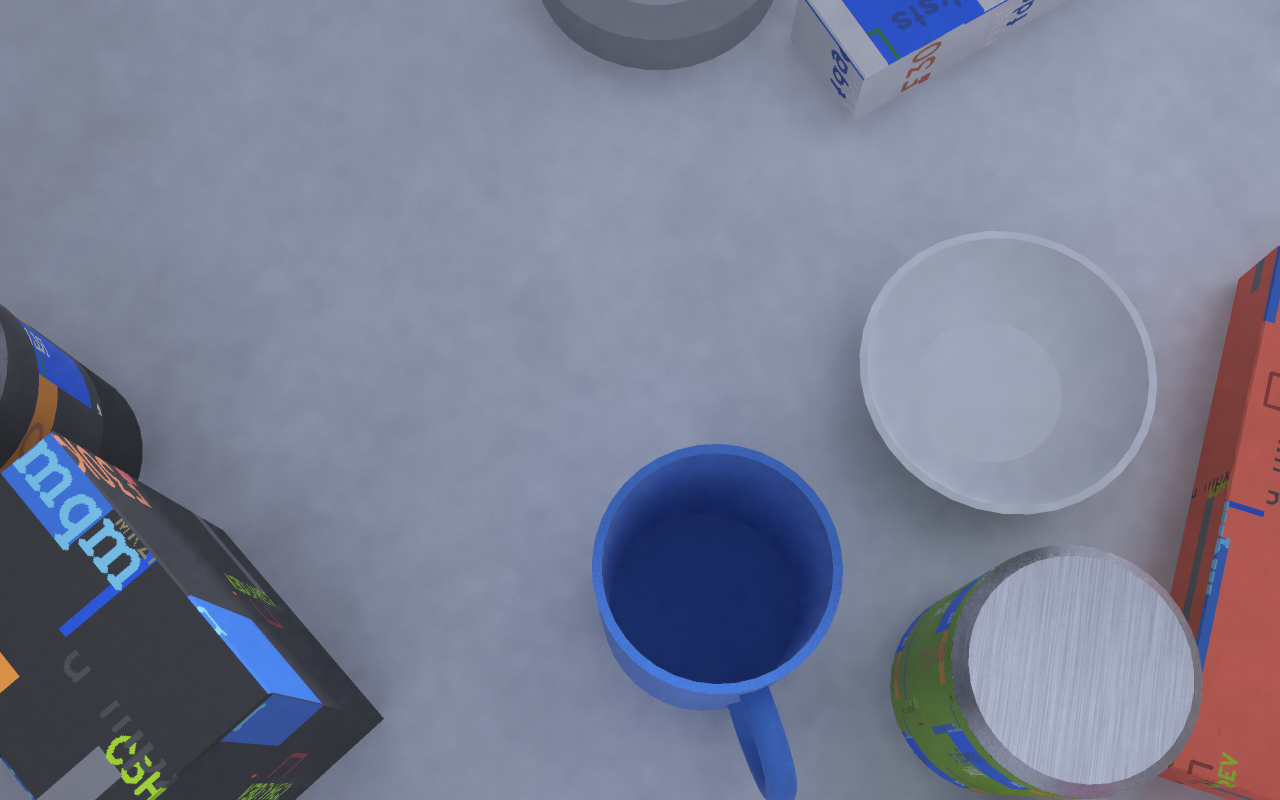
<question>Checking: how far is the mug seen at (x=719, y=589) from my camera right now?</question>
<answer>502 mm</answer>
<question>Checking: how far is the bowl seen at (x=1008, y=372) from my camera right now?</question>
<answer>525 mm</answer>
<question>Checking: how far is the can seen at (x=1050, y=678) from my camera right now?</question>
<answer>389 mm</answer>
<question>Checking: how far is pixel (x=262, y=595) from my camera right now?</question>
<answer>466 mm</answer>
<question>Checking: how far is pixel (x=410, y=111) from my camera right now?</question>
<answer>561 mm</answer>
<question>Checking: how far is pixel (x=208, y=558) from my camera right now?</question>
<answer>426 mm</answer>
